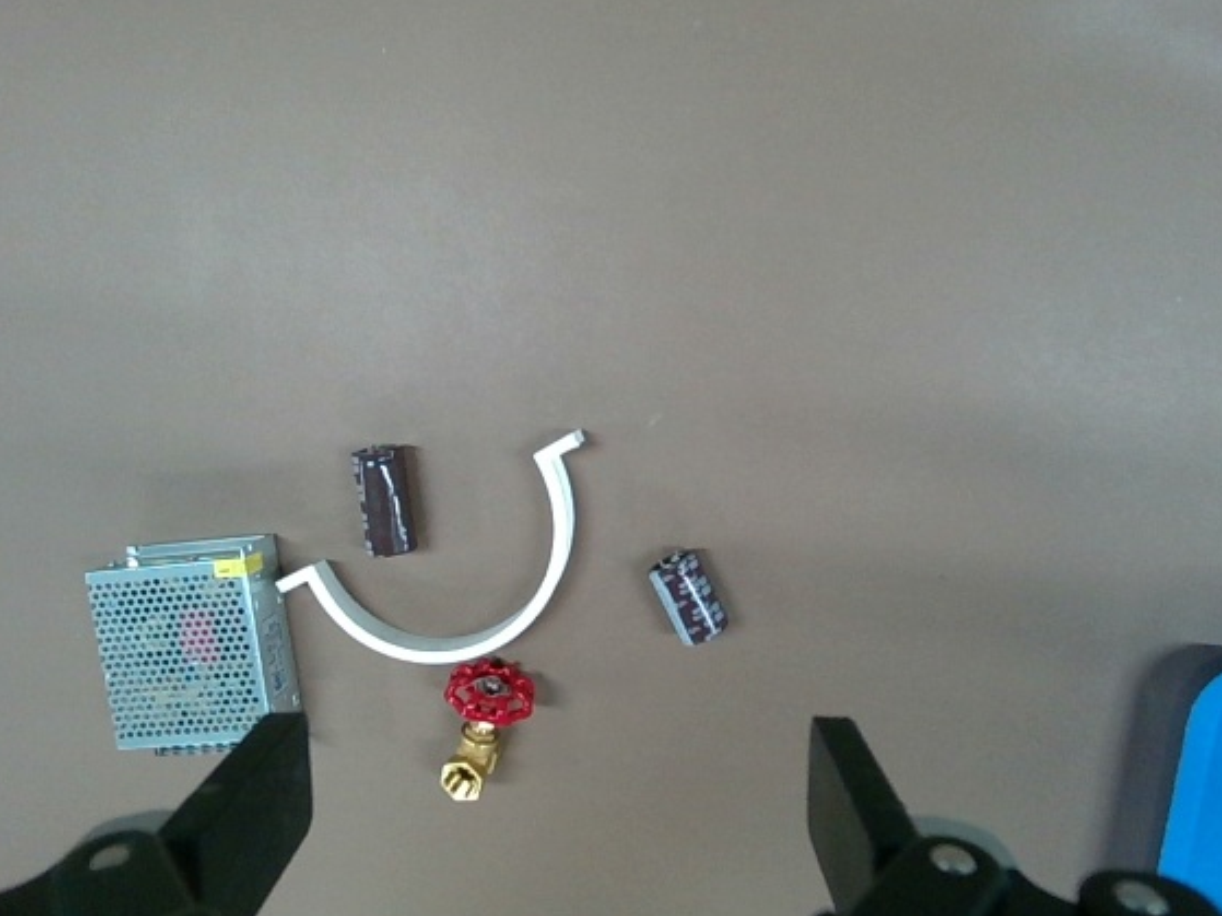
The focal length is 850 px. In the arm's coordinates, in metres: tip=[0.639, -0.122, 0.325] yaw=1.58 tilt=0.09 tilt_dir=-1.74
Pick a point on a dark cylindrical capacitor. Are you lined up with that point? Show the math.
Dark cylindrical capacitor: pixel (685, 591)
Where the gripper would land: (643, 507)
Gap right in the image ≈ 0.024 m
Gap up in the image ≈ -0.042 m
Image right, in the arm's axes = (cos(yaw), sin(yaw)) = (cos(1.58), sin(1.58)) = (-0.009, 1.000)
Image up, in the arm's axes = (-sin(yaw), cos(yaw)) = (-1.000, -0.009)
Move = gap right × image right + gap up × image up = 0.024 × (-0.009, 1.000) + (-0.042) × (-1.000, -0.009) = (0.042, 0.024) m
Target = tip + move = (0.639, -0.122) + (0.042, 0.024) = (0.681, -0.098) m
Distance to move = √(0.042² + 0.024²) = 0.048 m
Lined up (within 0.02 m)? 0.048 ≥ 0.02, so no
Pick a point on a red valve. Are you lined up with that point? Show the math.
Red valve: pixel (490, 694)
Where the gripper would land: (643, 507)
Gap right in the image ≈ -0.086 m
Gap up in the image ≈ -0.099 m
Image right, in the arm's axes = (cos(yaw), sin(yaw)) = (cos(1.58), sin(1.58)) = (-0.009, 1.000)
Image up, in the arm's axes = (-sin(yaw), cos(yaw)) = (-1.000, -0.009)
Move = gap right × image right + gap up × image up = -0.086 × (-0.009, 1.000) + (-0.099) × (-1.000, -0.009) = (0.100, -0.085) m
Target = tip + move = (0.639, -0.122) + (0.100, -0.085) = (0.739, -0.207) m
Distance to move = √(0.100² + (-0.085)²) = 0.131 m
Lined up (within 0.02 m)? 0.131 ≥ 0.02, so no
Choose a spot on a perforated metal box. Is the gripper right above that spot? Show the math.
Perforated metal box: pixel (191, 619)
Where the gripper would land: (643, 507)
Gap right in the image ≈ -0.260 m
Gap up in the image ≈ -0.058 m
Image right, in the arm's axes = (cos(yaw), sin(yaw)) = (cos(1.58), sin(1.58)) = (-0.009, 1.000)
Image up, in the arm's axes = (-sin(yaw), cos(yaw)) = (-1.000, -0.009)
Move = gap right × image right + gap up × image up = -0.260 × (-0.009, 1.000) + (-0.058) × (-1.000, -0.009) = (0.060, -0.259) m
Target = tip + move = (0.639, -0.122) + (0.060, -0.259) = (0.699, -0.381) m
Distance to move = √(0.060² + (-0.259)²) = 0.266 m
Lined up (within 0.02 m)? 0.266 ≥ 0.02, so no
